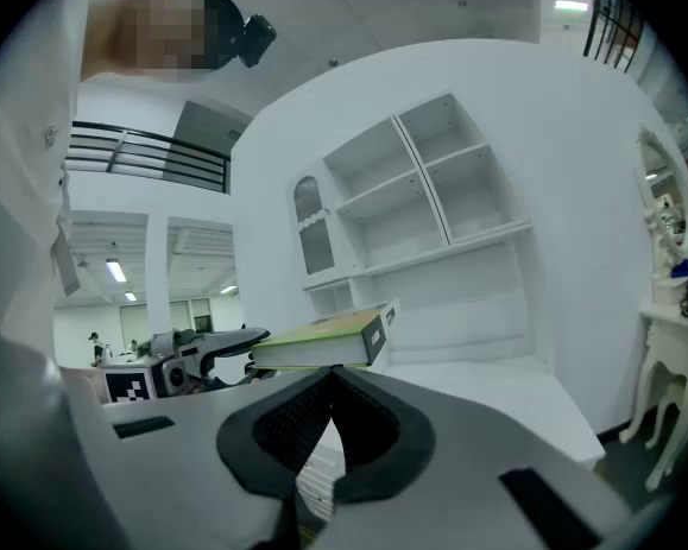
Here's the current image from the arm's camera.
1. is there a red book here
no
2. The spot at pixel (267, 264) from the book at pixel (323, 342), distance, in cm? No need to be exact.
156 cm
